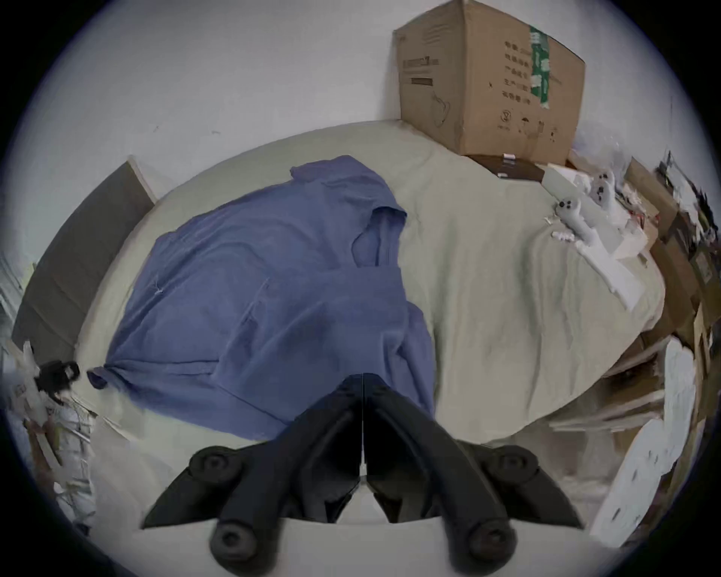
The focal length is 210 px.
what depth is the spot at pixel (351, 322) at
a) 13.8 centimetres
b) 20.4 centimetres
b
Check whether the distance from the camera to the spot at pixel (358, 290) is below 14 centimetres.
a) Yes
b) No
b
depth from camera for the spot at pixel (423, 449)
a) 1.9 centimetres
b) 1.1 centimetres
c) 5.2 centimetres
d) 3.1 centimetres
c
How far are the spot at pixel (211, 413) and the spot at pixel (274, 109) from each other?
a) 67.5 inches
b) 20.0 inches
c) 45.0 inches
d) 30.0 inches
c
